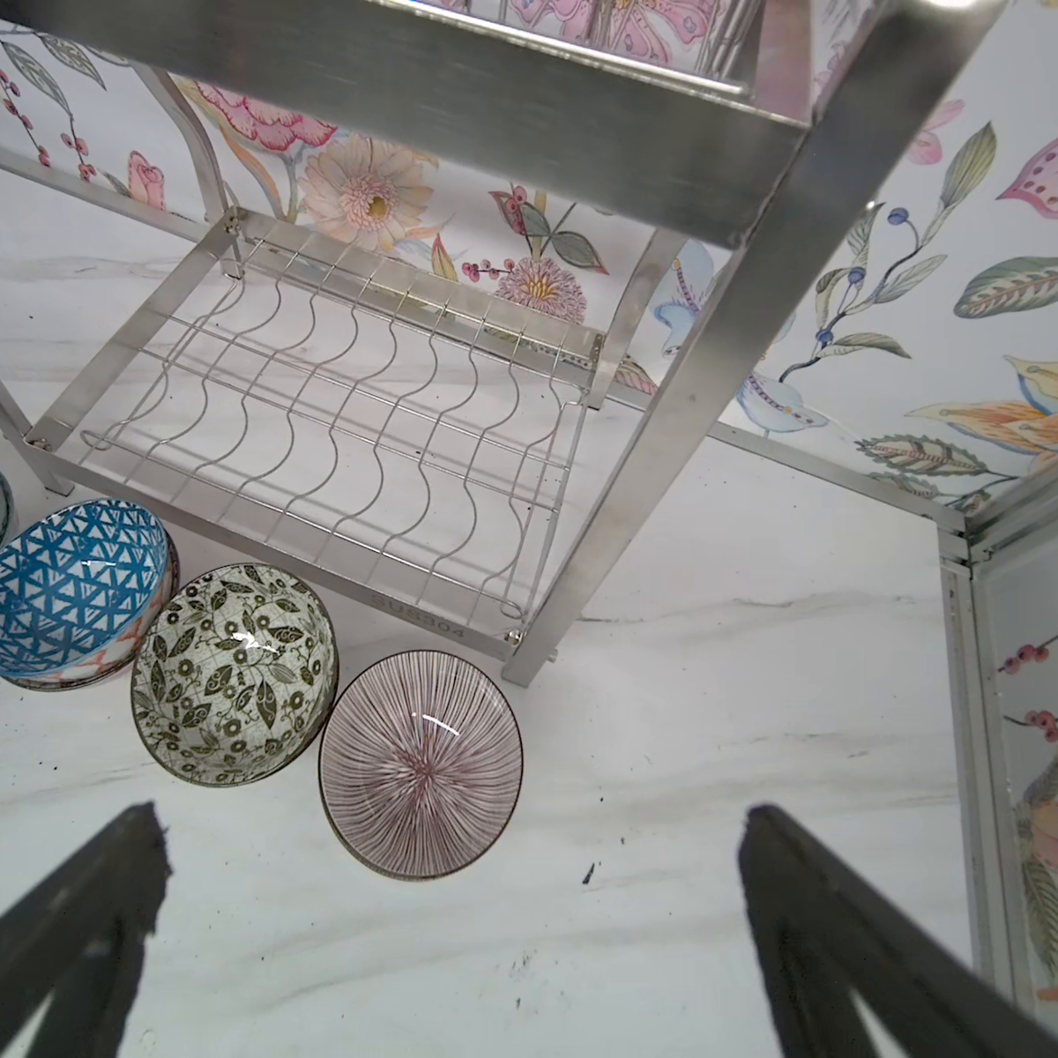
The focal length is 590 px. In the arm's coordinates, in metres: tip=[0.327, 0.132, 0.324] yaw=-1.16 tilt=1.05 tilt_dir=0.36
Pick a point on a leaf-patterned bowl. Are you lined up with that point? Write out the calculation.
Leaf-patterned bowl: pixel (236, 670)
Going straight down, the gripper lands at: (390, 891)
Gap right in the image ≈ -0.106 m
Gap up in the image ≈ 0.114 m
Image right, in the arm's axes = (cos(yaw), sin(yaw)) = (cos(-1.16), sin(-1.16)) = (0.399, -0.917)
Image up, in the arm's axes = (-sin(yaw), cos(yaw)) = (0.917, 0.399)
Move = gap right × image right + gap up × image up = -0.106 × (0.399, -0.917) + 0.114 × (0.917, 0.399) = (0.062, 0.143) m
New position = tip + move = (0.327, 0.132) + (0.062, 0.143) = (0.389, 0.275) m
Distance to move = √(0.062² + 0.143²) = 0.156 m
Lined up (within 0.02 m)? 0.156 ≥ 0.02, so no
